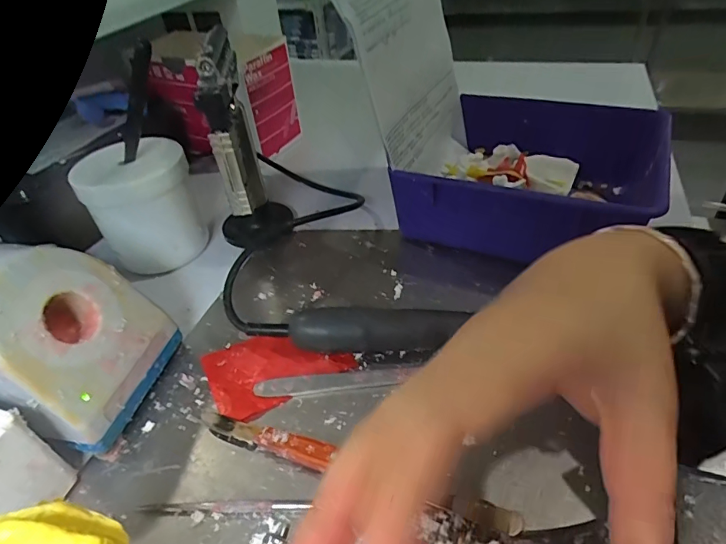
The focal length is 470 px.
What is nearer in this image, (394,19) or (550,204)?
(550,204)

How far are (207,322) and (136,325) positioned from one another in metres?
0.056

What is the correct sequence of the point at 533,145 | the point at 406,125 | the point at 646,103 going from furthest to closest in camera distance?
the point at 646,103 → the point at 533,145 → the point at 406,125

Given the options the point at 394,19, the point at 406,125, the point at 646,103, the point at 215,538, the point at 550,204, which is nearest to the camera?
the point at 215,538

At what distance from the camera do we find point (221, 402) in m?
0.267

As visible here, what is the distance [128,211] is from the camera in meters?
0.326

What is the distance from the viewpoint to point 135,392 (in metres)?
0.261

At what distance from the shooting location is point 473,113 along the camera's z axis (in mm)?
429

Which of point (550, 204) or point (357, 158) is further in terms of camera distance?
point (357, 158)

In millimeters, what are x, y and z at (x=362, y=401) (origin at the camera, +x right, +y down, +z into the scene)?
(0, 72, 259)

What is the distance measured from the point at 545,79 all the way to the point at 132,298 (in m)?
0.684

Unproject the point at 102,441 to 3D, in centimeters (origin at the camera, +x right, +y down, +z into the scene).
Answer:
(-13.4, 8.7, 24.0)

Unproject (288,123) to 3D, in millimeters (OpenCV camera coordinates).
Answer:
(-82, -162, 509)

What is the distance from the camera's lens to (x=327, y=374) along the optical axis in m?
0.272

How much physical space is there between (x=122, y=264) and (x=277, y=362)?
0.173 meters

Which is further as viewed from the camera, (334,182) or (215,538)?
(334,182)

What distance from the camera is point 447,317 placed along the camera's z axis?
0.276 metres

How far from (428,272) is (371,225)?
0.262ft

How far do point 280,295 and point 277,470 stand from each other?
132mm

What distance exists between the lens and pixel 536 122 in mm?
410

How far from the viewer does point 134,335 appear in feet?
0.873

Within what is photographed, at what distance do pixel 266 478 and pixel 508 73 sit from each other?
0.702 metres

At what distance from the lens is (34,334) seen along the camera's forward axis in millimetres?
224
